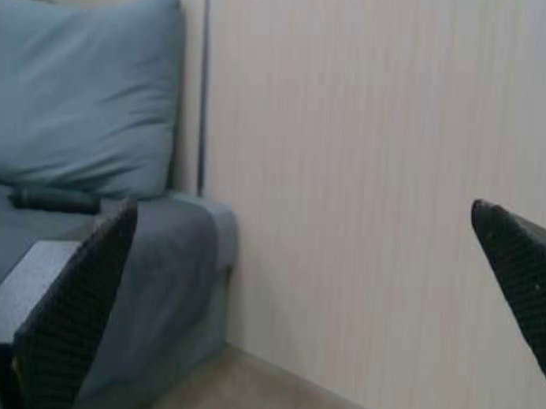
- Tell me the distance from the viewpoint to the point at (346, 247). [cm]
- 82.1 cm.
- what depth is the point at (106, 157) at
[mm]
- 865 mm.
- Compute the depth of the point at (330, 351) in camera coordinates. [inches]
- 34.2 in.
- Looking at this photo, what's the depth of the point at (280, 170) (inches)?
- 34.8 in.
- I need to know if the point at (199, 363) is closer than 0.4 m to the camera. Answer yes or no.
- No.
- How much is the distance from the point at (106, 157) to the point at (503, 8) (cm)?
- 80.6 cm.
